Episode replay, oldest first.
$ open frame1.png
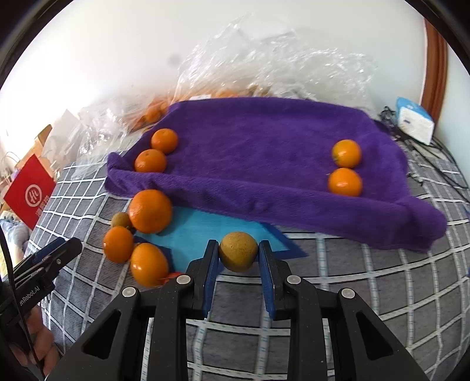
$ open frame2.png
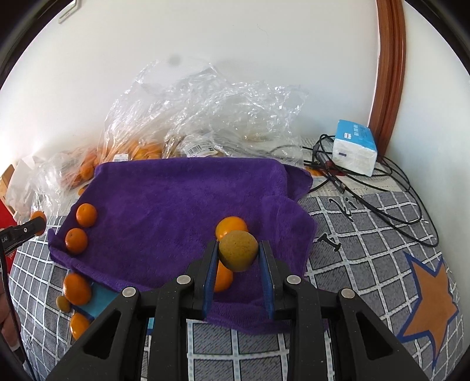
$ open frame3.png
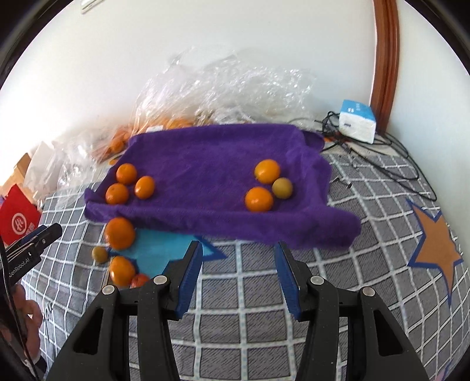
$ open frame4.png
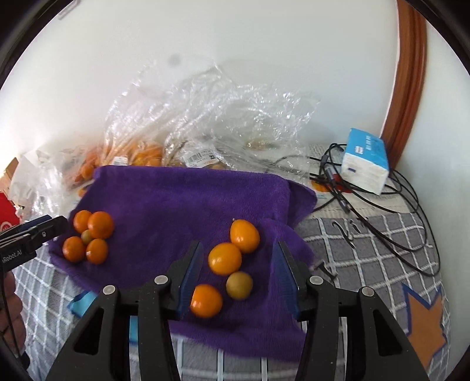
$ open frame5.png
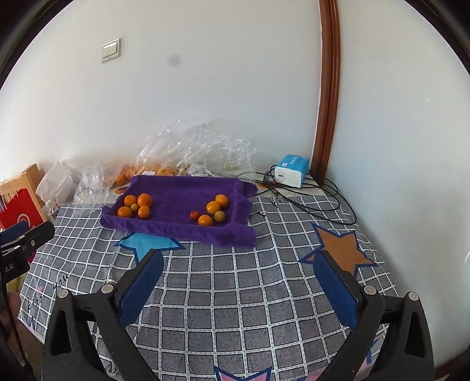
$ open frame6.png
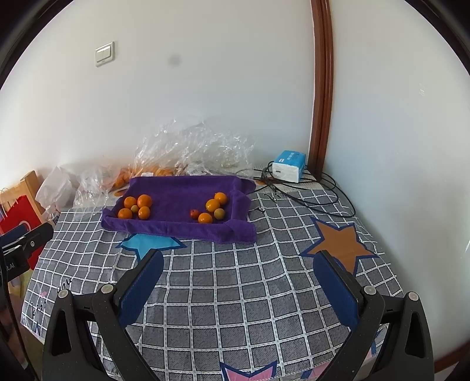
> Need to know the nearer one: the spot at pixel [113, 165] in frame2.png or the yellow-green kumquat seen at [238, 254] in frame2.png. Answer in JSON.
{"estimate": "yellow-green kumquat seen at [238, 254] in frame2.png"}
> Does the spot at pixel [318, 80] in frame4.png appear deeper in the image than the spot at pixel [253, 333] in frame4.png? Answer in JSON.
{"estimate": true}
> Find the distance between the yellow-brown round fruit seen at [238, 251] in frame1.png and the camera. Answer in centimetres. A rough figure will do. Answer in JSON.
{"estimate_cm": 11}
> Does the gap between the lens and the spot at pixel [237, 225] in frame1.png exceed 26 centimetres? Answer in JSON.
{"estimate": false}
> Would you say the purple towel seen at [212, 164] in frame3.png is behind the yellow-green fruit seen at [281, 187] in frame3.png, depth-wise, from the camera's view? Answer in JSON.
{"estimate": true}
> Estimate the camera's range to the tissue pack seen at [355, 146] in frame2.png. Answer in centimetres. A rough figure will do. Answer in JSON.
{"estimate_cm": 26}
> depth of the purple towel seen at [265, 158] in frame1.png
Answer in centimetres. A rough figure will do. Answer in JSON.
{"estimate_cm": 21}
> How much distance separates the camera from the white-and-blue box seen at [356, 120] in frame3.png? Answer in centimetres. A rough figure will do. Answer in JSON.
{"estimate_cm": 30}
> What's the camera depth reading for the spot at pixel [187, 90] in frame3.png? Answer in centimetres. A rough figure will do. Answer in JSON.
{"estimate_cm": 36}
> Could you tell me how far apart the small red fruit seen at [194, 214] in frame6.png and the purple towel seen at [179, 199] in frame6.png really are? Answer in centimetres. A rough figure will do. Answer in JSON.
{"estimate_cm": 10}
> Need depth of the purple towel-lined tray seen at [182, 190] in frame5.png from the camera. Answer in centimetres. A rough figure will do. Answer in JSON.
{"estimate_cm": 52}
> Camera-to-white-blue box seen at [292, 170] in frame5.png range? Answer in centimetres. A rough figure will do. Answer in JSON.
{"estimate_cm": 54}
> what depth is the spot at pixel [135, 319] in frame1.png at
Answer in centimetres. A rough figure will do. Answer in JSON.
{"estimate_cm": 5}
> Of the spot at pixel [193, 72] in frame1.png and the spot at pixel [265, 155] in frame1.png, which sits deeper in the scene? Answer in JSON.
{"estimate": "spot at pixel [193, 72] in frame1.png"}
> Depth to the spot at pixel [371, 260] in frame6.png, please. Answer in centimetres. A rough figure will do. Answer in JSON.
{"estimate_cm": 30}
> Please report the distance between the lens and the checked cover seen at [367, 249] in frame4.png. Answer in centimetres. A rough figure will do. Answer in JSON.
{"estimate_cm": 19}
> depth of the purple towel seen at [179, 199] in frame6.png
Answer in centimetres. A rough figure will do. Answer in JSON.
{"estimate_cm": 49}
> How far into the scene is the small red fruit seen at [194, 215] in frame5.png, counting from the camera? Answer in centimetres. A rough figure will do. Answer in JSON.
{"estimate_cm": 41}
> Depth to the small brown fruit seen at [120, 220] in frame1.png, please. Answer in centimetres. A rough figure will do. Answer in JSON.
{"estimate_cm": 16}
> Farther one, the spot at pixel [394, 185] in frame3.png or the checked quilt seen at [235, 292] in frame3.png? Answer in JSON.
{"estimate": "spot at pixel [394, 185] in frame3.png"}
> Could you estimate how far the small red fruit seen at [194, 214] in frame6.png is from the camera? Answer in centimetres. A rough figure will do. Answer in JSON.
{"estimate_cm": 42}
